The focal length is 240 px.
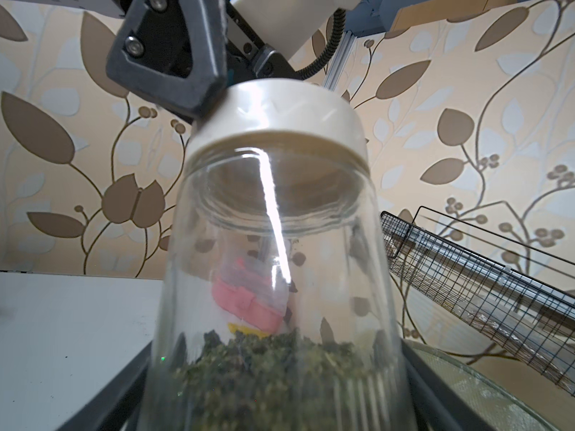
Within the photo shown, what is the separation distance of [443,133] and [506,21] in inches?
10.24

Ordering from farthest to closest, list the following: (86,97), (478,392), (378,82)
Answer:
(378,82) > (86,97) > (478,392)

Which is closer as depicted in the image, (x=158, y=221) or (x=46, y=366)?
(x=46, y=366)

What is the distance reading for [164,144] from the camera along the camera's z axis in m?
0.668

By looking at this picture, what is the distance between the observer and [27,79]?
479 mm

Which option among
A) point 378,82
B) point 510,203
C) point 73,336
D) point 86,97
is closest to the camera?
point 73,336

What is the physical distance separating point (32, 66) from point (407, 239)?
2.968 feet

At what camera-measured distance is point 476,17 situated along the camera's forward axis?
626 mm

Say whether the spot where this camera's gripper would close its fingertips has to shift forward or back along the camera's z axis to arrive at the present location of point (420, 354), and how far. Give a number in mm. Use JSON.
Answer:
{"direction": "forward", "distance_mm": 248}

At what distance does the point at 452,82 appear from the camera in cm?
63.2

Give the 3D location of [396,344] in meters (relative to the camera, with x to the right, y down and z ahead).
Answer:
(0.034, 0.038, 0.078)

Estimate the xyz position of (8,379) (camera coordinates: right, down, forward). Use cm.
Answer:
(-42.7, 23.3, 34.9)

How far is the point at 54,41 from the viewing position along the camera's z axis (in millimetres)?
483

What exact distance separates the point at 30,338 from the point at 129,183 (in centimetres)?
37.9

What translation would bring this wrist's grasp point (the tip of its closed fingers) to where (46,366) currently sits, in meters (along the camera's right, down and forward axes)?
(-0.398, 0.186, 0.288)

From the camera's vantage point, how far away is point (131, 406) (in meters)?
0.081

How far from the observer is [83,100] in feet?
1.769

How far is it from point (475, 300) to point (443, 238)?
122mm

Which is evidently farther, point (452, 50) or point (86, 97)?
point (452, 50)

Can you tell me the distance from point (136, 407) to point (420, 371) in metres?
0.097

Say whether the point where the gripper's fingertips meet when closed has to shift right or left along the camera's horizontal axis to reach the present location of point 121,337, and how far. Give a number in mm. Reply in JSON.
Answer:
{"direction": "left", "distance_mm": 347}

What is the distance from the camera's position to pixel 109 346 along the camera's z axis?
46.2 centimetres

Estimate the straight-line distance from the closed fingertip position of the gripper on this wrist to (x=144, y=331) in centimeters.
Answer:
57.6

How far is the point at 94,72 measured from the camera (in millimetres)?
533

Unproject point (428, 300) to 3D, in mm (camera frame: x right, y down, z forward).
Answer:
(311, 174, 557)

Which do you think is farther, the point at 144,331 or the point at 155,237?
the point at 155,237

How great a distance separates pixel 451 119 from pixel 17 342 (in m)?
0.997
